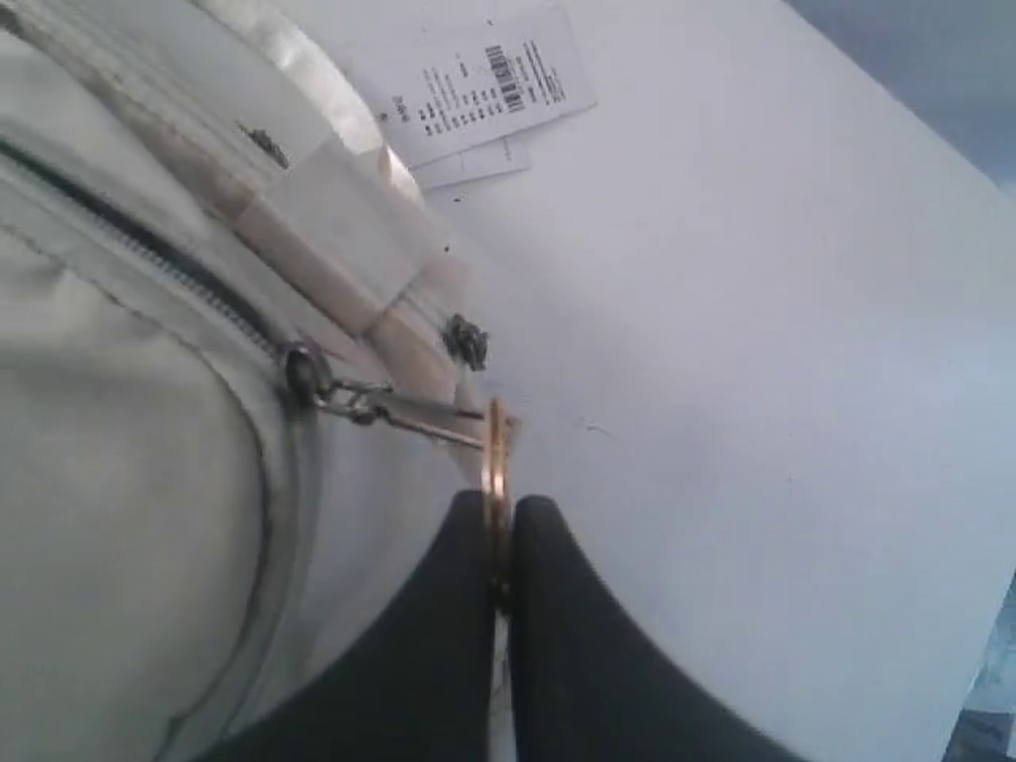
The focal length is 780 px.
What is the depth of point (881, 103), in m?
0.41
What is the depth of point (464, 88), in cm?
34.3
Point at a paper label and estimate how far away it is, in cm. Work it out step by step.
Position in the image: (446, 94)
Edges: (453, 32), (490, 142)
Apparent size = sqrt((490 - 453)^2 + (142 - 32)^2) = 116 px
Real size: about 4.9 cm
Distance = focal length * real size / apparent size = 780 * 4.9 / 116 = 32.9 cm
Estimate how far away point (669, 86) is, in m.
0.37
